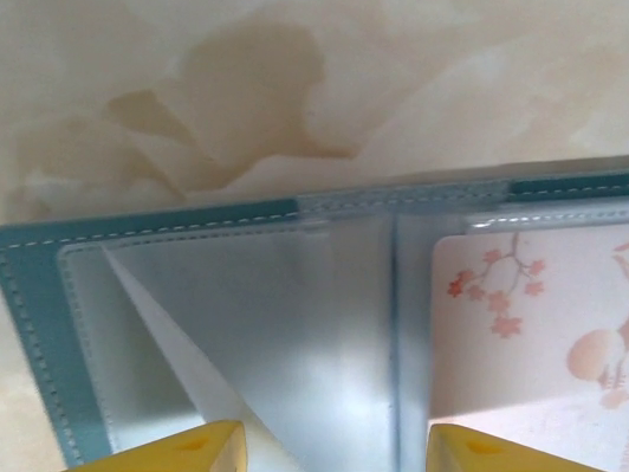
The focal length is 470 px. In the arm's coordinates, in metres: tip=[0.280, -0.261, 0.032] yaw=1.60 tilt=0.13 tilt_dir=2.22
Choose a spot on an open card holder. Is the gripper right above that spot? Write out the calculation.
Open card holder: at (27, 343)
Spot straight below the gripper: (330, 405)
Offset right in the picture ≈ -0.066 m
Offset up in the picture ≈ 0.016 m
Picture right, in the arm's axes = (cos(yaw), sin(yaw)) = (cos(1.60), sin(1.60)) = (-0.029, 1.000)
Picture up, in the arm's axes = (-sin(yaw), cos(yaw)) = (-1.000, -0.029)
Move = offset right * picture right + offset up * picture up = -0.066 * (-0.029, 1.000) + 0.016 * (-1.000, -0.029) = (-0.014, -0.066) m
Goal = tip + move = (0.280, -0.261) + (-0.014, -0.066) = (0.266, -0.327) m
Length of the move = sqrt((-0.014)^2 + (-0.066)^2) = 0.067 m
Lined up (within 0.02 m)? 0.067 >= 0.02, so no
